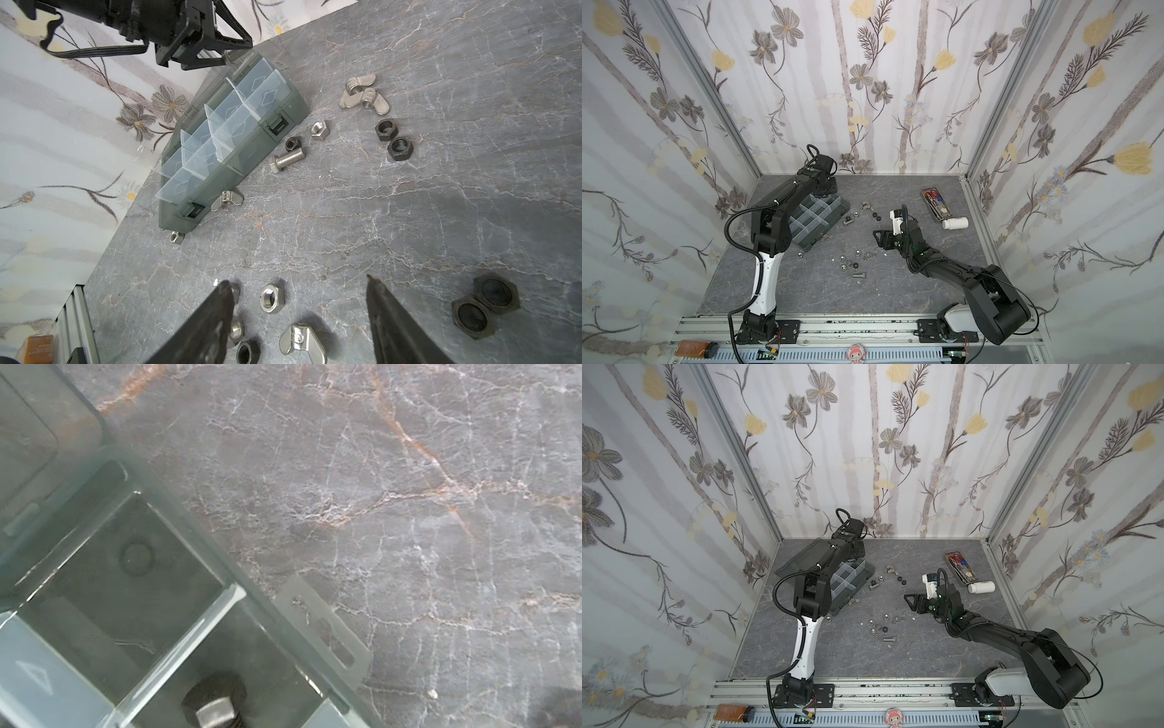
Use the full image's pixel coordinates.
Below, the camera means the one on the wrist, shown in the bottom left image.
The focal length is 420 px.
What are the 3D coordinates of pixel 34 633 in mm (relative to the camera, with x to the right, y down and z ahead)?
(-109, 34, 171)

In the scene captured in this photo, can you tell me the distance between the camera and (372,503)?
0.682 feet

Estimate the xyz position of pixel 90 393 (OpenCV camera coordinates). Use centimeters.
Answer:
(-9.3, -6.6, 18.5)

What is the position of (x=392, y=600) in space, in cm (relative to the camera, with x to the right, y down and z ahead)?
(4.8, 2.4, 20.8)

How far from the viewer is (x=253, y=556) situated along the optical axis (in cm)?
19.6

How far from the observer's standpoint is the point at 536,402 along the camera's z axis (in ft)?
0.74

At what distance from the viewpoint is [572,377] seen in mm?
230

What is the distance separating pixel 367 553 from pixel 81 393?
0.497 ft

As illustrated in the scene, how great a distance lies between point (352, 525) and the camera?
0.674 ft

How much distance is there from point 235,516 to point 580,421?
185 millimetres

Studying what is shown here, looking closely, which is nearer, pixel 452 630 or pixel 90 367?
pixel 90 367

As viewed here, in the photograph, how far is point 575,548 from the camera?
22.6cm

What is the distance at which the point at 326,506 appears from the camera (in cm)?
20.4

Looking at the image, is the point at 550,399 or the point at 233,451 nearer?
the point at 233,451

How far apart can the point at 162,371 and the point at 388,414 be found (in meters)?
0.11

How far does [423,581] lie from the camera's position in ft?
0.69

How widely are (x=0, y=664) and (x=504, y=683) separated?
0.711ft

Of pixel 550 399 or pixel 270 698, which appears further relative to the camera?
pixel 550 399

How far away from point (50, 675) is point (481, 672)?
19.2 cm

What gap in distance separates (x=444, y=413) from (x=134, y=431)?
0.15 meters

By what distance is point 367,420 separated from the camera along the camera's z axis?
209 mm
